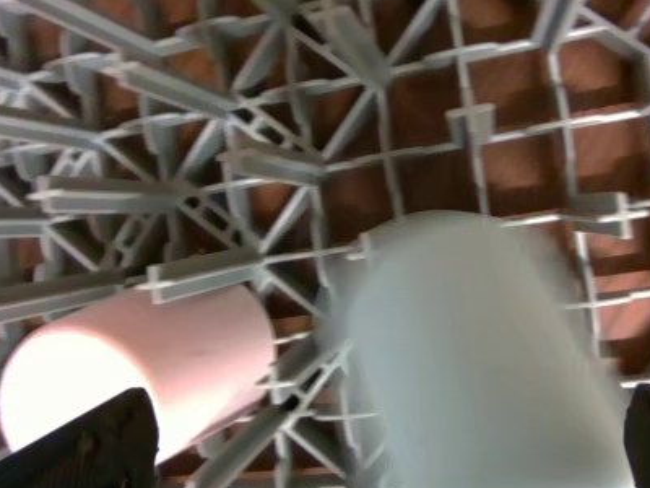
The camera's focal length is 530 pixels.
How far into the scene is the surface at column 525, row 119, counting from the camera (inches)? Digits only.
8.9
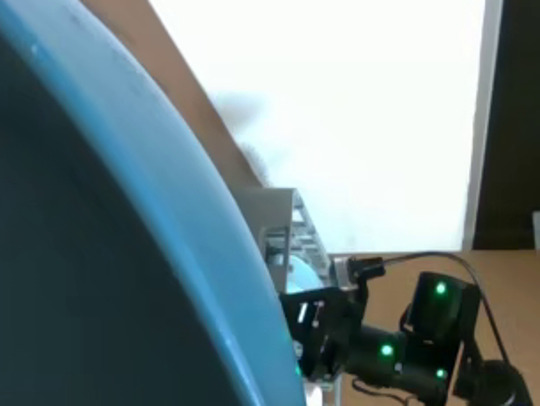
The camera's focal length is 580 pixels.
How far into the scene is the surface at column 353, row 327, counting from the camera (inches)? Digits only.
22.5
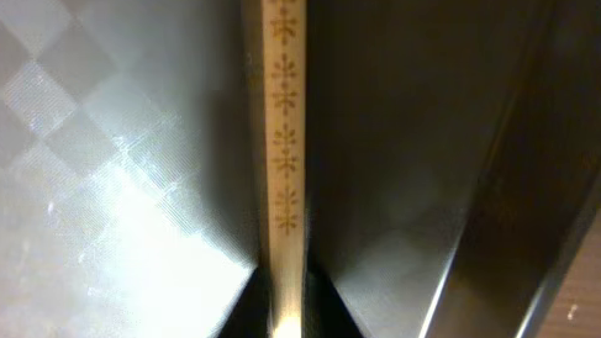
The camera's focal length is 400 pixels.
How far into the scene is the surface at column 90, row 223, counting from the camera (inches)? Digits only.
3.6
